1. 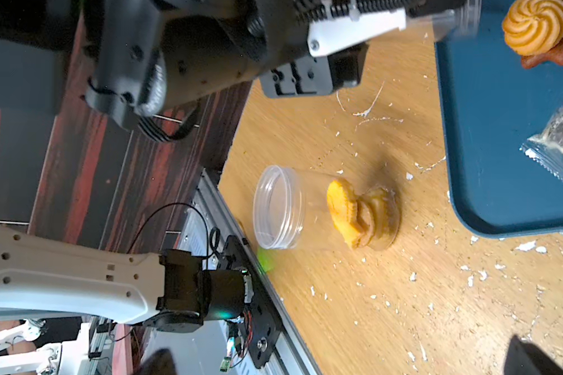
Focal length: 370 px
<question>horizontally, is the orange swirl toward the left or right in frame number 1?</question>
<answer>right</answer>
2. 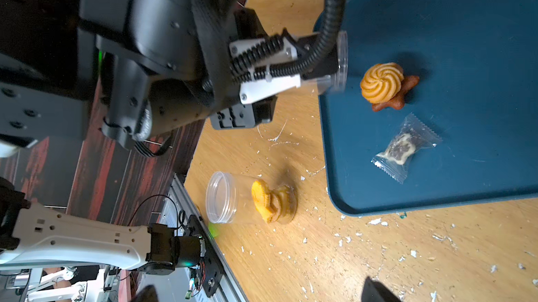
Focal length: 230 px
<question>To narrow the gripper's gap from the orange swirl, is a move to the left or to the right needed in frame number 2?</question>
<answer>right</answer>
